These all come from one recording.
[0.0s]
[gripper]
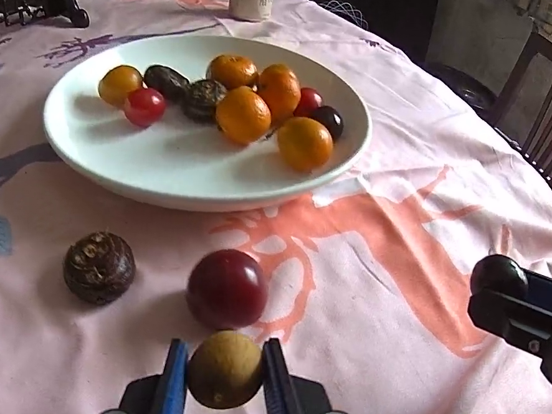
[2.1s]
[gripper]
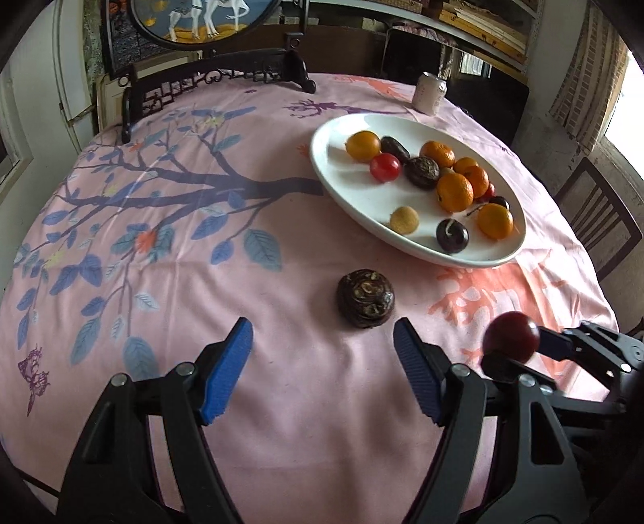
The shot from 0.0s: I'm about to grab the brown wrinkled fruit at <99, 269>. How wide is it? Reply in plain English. I'd put it at 40 millimetres.
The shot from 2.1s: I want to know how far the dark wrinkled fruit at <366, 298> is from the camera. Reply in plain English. Maybe 152 millimetres.
